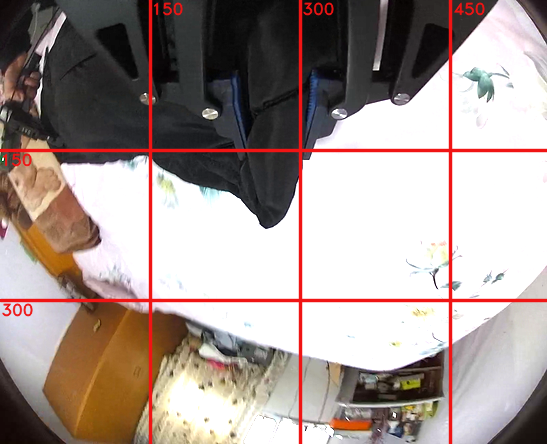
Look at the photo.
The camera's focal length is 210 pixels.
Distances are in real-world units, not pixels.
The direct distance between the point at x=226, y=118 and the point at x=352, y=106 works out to 5 centimetres.
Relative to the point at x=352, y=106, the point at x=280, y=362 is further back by 126 centimetres.
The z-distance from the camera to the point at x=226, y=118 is 8 centimetres.
